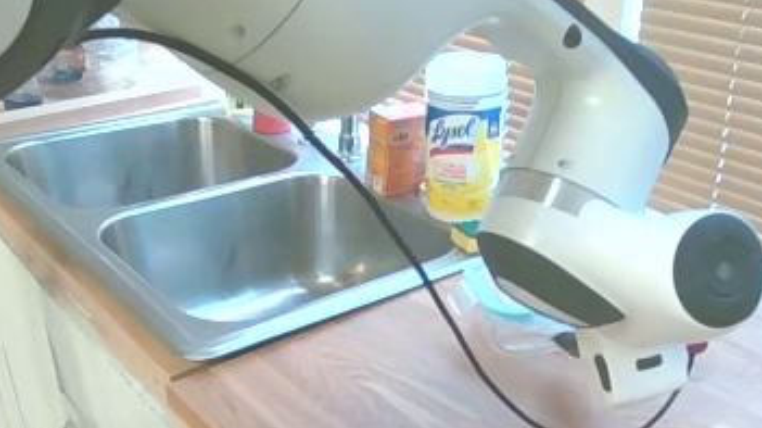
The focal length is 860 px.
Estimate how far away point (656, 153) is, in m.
0.554
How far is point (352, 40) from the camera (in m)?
0.367
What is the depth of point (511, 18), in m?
0.467
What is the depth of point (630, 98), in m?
0.537
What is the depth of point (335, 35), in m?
0.362
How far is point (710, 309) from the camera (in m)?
0.507
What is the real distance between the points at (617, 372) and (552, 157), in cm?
19.0
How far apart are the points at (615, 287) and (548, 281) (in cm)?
4.1
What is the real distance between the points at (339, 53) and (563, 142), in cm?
21.0
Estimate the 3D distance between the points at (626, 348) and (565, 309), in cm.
11.6
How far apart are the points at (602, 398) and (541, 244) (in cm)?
24.3
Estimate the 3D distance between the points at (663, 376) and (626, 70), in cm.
23.7
